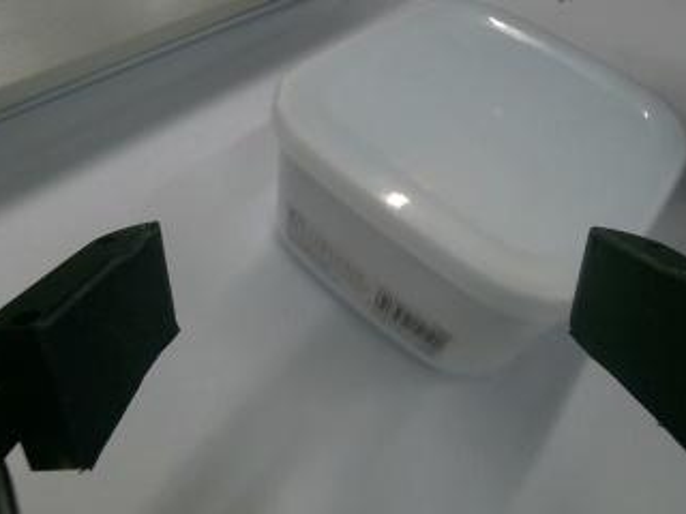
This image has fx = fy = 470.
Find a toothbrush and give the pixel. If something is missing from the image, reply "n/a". n/a
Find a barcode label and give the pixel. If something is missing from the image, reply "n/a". (410, 318)
